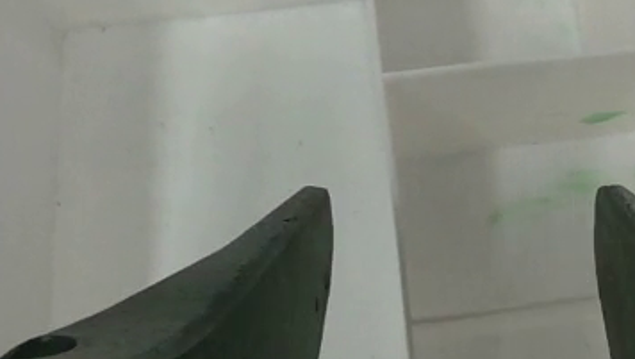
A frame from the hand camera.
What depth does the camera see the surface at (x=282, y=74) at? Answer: Maybe 22.6 centimeters.
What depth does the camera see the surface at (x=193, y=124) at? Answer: Maybe 22.5 centimeters.
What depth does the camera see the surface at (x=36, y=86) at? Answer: Maybe 21.5 centimeters.
